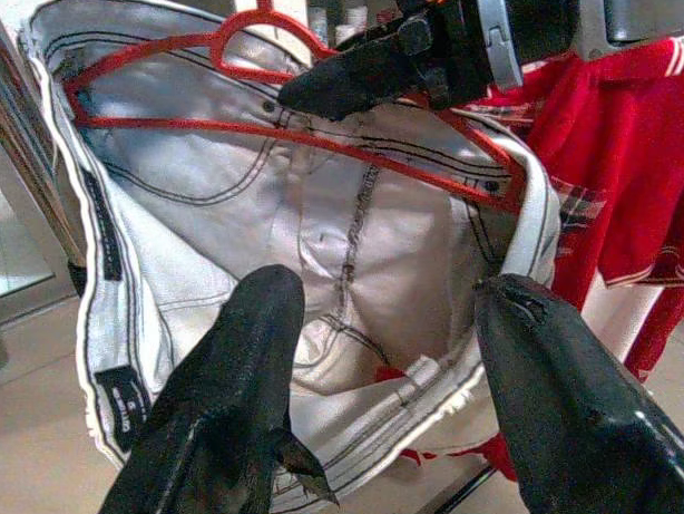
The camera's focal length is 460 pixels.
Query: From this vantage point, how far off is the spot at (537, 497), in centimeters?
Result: That's 7.2 centimeters.
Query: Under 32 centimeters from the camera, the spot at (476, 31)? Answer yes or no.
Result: yes
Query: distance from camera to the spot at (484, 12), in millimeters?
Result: Close to 184 millimeters.
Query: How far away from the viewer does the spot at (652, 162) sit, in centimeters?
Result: Approximately 38.3 centimeters.
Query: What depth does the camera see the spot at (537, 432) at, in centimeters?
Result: 7.2 centimeters, roughly.
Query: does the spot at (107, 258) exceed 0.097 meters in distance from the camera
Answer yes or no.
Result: yes
